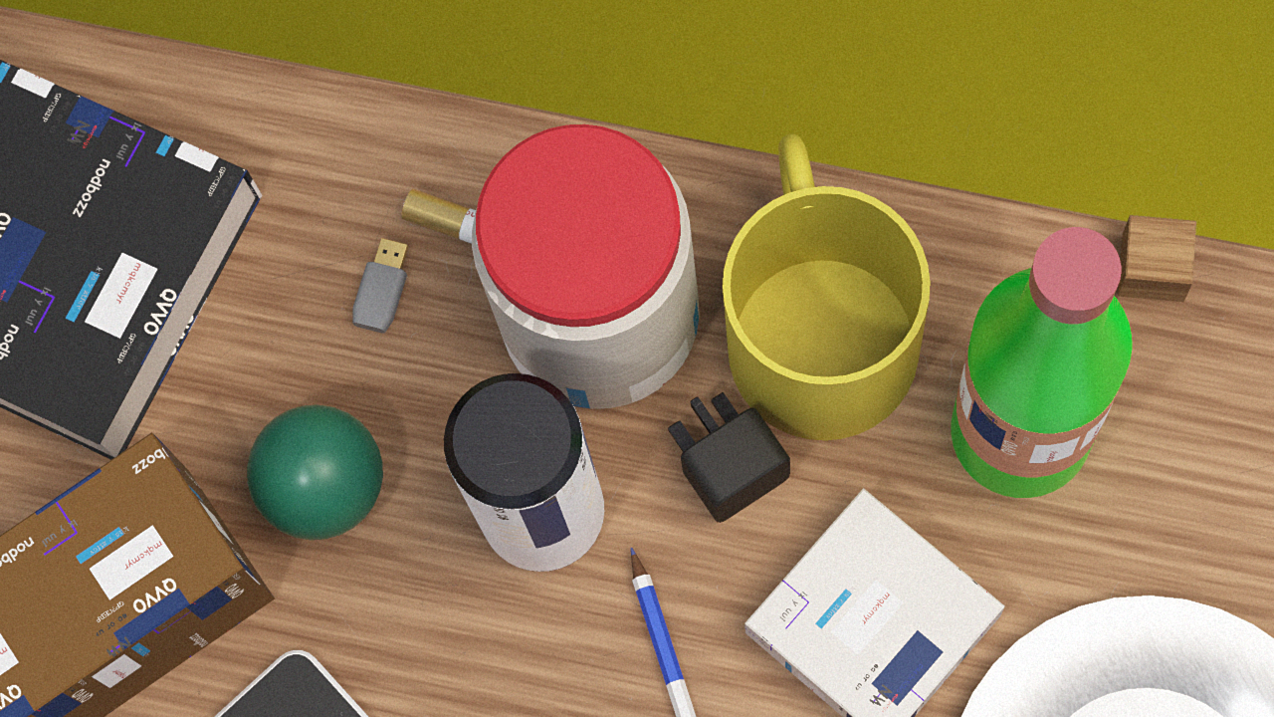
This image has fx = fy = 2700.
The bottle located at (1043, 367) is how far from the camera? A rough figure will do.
0.98 m.
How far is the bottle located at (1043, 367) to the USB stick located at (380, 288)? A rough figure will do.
0.32 m.
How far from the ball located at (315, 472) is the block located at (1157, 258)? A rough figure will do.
0.36 m.
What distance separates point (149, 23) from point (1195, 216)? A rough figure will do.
0.78 m.
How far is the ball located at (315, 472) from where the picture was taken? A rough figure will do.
1.10 m.
